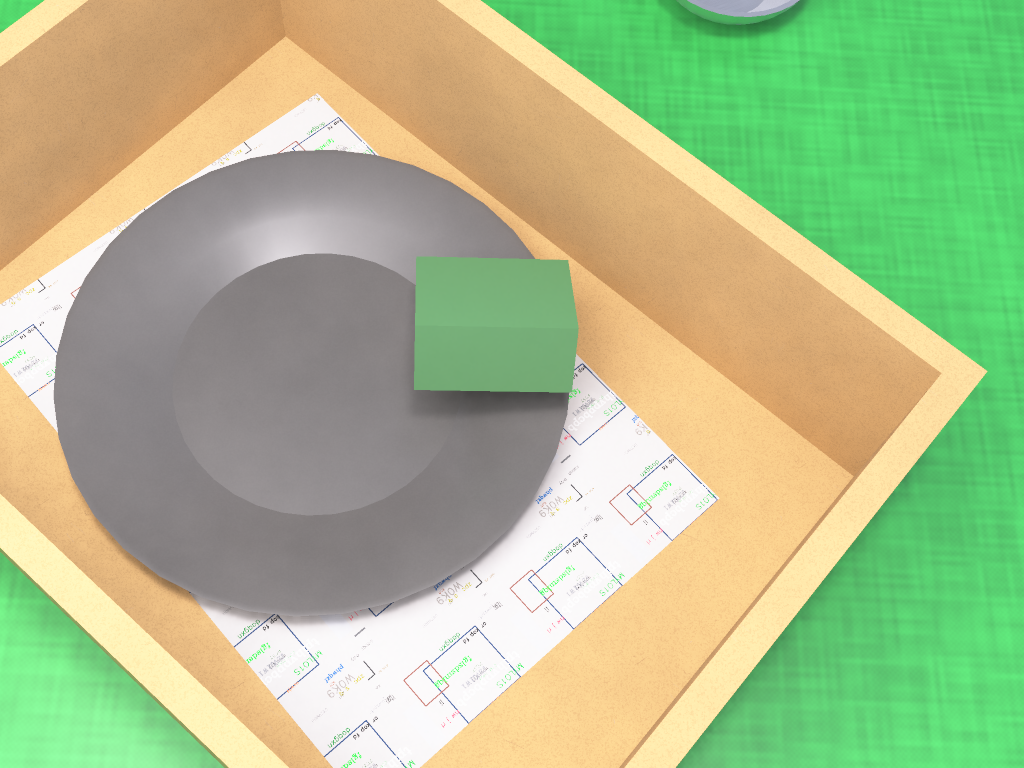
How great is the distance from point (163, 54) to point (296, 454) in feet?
0.67

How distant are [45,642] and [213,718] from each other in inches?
6.35

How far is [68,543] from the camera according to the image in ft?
1.94

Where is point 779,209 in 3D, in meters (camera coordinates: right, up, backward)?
(0.139, 0.090, -0.687)

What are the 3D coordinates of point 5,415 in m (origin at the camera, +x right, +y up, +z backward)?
(-0.234, -0.015, -0.613)

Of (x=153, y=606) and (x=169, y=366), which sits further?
(x=169, y=366)

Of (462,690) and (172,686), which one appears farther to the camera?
(462,690)

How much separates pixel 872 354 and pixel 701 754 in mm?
186

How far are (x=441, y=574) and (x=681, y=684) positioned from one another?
11.6 cm

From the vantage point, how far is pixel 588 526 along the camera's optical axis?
1.993 feet

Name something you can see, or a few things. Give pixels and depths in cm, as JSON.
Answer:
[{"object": "plate", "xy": [292, 389], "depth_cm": 62.2}]

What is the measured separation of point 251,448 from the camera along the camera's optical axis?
1.998ft

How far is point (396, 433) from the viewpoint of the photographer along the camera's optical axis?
0.62m

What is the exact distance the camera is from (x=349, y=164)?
0.66 metres

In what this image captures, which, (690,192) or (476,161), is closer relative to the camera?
(690,192)

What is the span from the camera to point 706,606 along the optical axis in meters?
0.59

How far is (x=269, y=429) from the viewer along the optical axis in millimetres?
613

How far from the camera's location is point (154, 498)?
58.7 cm
